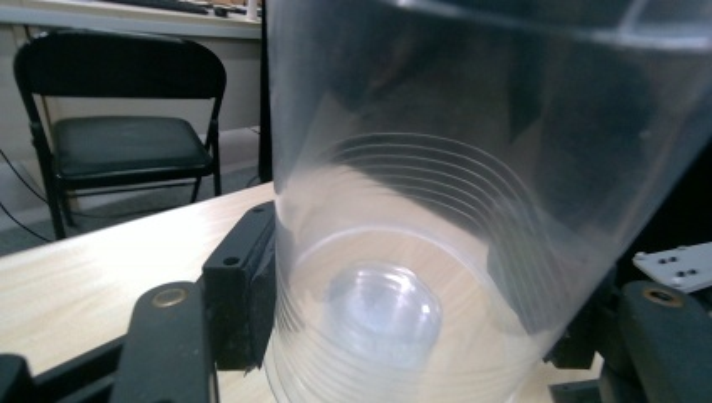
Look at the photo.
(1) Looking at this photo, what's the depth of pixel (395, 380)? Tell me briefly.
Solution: 3.0 inches.
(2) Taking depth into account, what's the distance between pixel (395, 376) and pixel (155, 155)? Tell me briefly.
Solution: I get 45.2 inches.
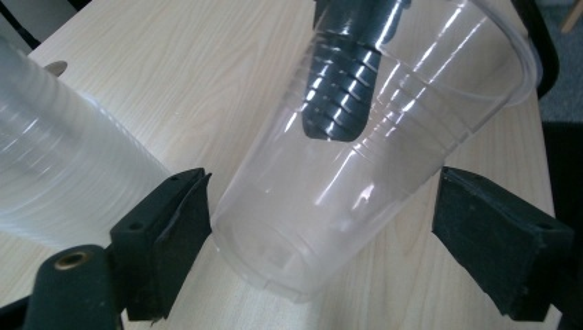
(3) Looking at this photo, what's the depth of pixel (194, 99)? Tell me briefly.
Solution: 11.1 inches.
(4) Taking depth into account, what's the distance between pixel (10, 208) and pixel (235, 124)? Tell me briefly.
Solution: I get 6.1 inches.
